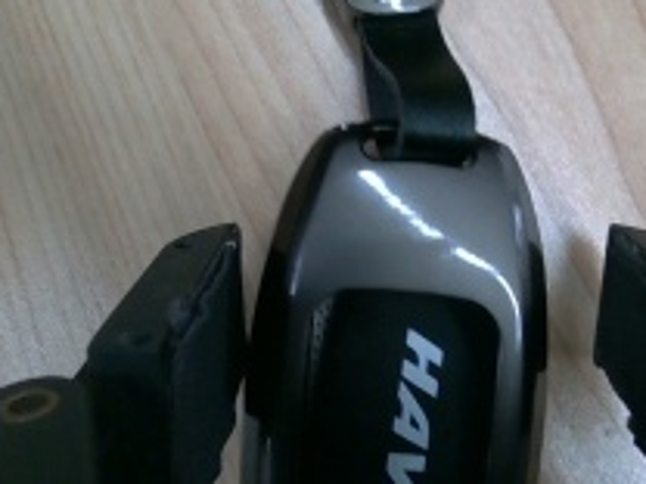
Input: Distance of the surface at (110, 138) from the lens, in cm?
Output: Around 11.2 cm.
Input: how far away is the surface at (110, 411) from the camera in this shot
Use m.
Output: It's roughly 0.067 m from the lens.
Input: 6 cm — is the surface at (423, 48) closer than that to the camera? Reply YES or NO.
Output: NO
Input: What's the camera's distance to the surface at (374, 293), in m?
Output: It's 0.081 m away.
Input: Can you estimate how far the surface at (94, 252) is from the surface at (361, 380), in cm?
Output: About 5.1 cm.
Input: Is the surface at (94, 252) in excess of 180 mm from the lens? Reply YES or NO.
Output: NO
